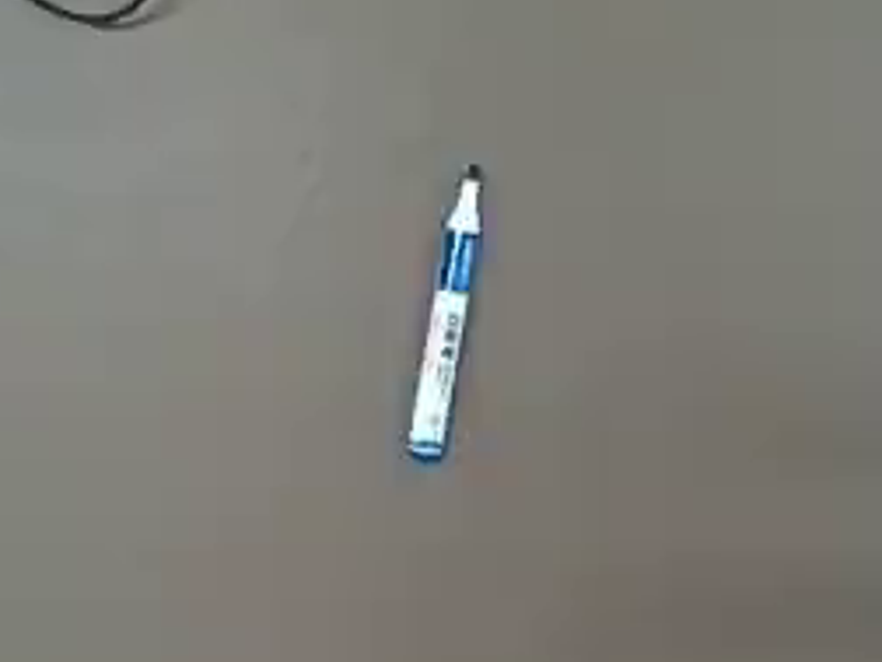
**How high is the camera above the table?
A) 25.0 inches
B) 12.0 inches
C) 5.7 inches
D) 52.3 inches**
A)

